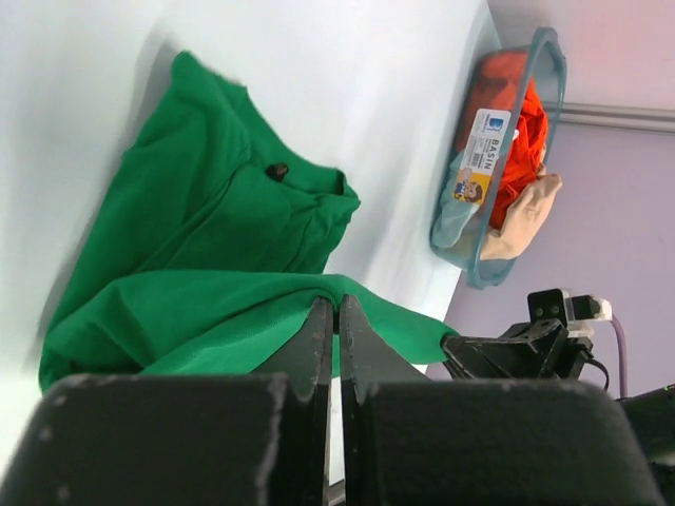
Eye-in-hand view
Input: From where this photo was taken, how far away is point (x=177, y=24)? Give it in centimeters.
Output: It's 23.3 centimeters away.
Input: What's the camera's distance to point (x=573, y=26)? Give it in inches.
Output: Depth: 21.4 inches.
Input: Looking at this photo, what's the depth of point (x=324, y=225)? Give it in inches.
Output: Depth: 14.7 inches.
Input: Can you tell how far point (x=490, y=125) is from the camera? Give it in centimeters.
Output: About 53.5 centimeters.
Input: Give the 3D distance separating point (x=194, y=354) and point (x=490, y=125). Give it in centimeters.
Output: 48.9 centimeters
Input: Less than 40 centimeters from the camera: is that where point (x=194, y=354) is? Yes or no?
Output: yes
